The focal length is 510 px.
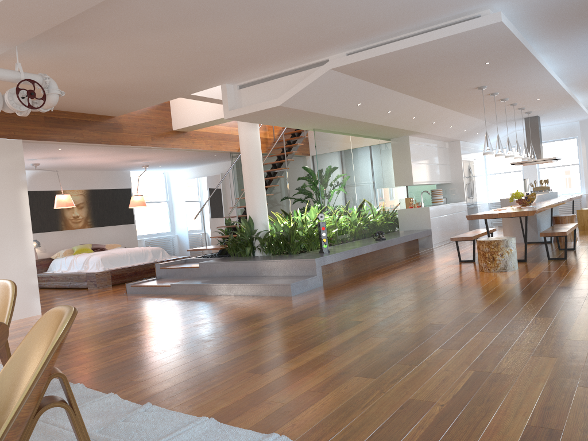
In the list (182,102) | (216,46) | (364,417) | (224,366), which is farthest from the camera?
(182,102)

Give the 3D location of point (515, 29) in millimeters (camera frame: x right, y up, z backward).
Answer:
(2232, 1920, -5120)

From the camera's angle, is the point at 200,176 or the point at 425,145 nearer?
the point at 425,145

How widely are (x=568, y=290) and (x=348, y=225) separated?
4278mm

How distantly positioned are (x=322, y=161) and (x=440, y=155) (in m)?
4.58

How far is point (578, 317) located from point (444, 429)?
2185 mm

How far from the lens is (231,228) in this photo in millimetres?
9498

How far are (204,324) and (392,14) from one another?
3399 millimetres

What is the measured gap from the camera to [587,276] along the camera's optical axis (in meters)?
5.42

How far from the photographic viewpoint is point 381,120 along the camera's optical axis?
815 centimetres

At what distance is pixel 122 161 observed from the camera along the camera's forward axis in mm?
10263

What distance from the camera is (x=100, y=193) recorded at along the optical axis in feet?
37.8

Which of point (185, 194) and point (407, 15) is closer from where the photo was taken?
point (407, 15)

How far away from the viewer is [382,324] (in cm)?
421

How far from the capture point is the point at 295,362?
343 centimetres

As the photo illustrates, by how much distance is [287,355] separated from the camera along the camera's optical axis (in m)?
3.59

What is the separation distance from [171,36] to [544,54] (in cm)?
485

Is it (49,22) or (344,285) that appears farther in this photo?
(344,285)

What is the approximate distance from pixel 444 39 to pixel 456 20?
0.21 metres

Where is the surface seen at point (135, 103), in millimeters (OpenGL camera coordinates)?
(-2183, 1621, -7027)

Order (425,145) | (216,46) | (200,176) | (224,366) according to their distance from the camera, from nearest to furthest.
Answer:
(224,366)
(216,46)
(425,145)
(200,176)

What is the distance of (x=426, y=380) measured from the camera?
2.83 metres

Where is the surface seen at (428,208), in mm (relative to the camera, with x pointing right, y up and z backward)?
(2655, 244, -10083)
